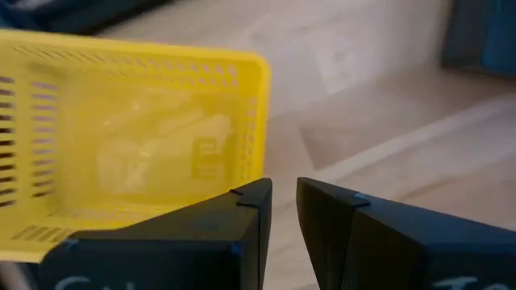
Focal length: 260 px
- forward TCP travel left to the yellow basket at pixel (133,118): 0.07m.
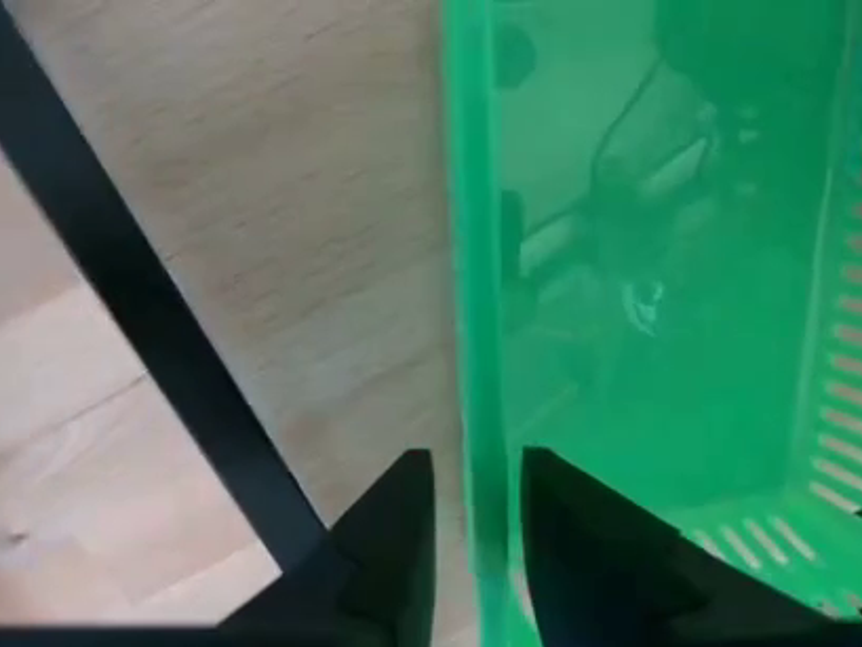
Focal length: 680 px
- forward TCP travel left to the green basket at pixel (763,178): 0.07m.
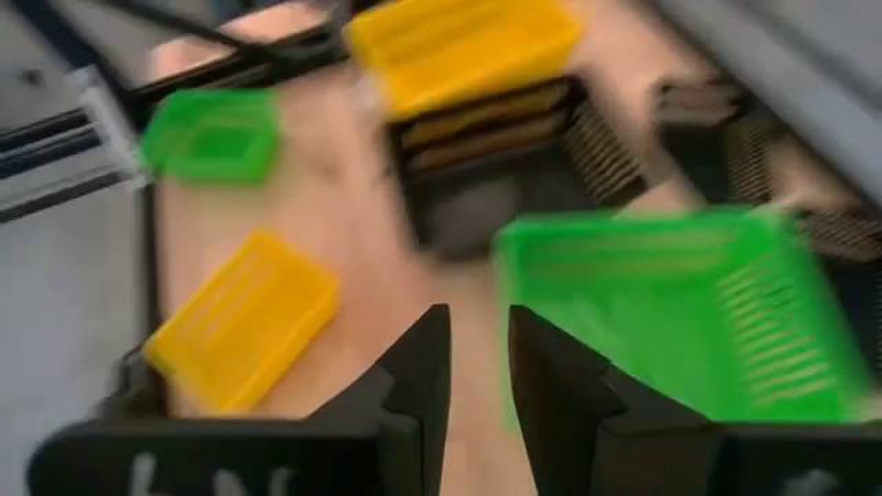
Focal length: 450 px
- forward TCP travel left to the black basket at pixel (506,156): 0.26m.
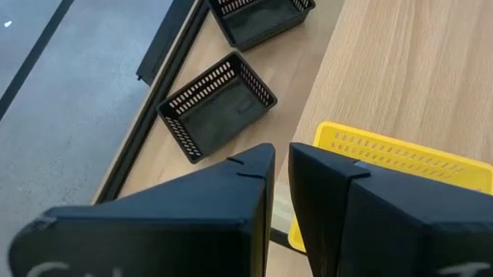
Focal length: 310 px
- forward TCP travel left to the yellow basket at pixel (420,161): 0.15m.
